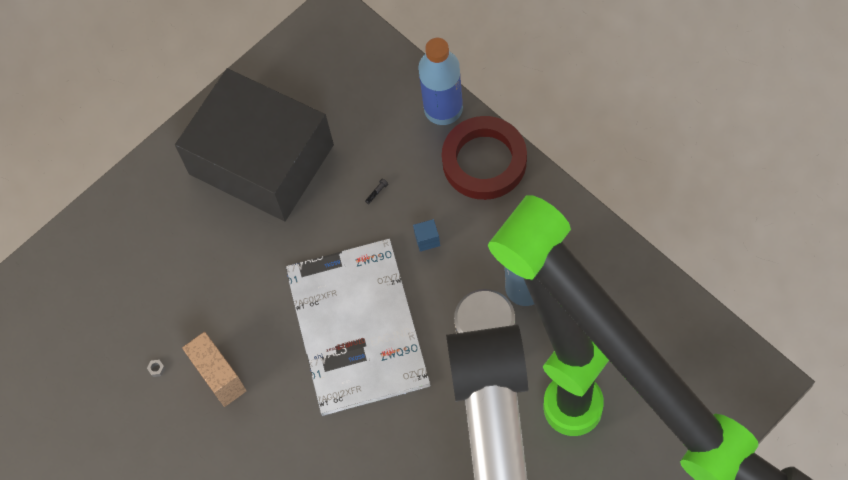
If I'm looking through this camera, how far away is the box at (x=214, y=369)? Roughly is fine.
Looks like 1.7 meters.
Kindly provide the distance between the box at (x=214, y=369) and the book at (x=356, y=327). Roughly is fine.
My estimate is 0.2 meters.
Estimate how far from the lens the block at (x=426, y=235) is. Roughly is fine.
Looks like 1.8 meters.
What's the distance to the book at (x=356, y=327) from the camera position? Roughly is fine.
Somewhere near 1.8 meters.
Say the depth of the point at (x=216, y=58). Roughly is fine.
3.0 meters, roughly.
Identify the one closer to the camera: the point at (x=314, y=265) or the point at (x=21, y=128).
It's the point at (x=314, y=265).
